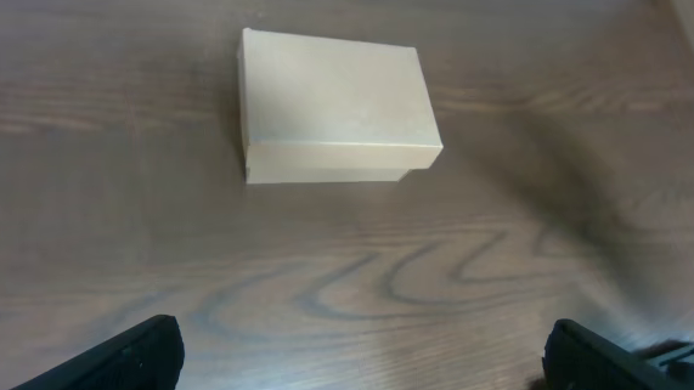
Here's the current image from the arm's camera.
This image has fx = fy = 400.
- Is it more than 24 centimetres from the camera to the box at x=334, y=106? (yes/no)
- Yes
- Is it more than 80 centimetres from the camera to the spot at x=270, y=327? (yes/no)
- No
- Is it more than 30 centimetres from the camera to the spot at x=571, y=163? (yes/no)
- Yes
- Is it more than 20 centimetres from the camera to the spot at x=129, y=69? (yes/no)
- Yes
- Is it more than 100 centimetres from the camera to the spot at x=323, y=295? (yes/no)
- No
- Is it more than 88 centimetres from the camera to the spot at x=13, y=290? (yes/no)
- No
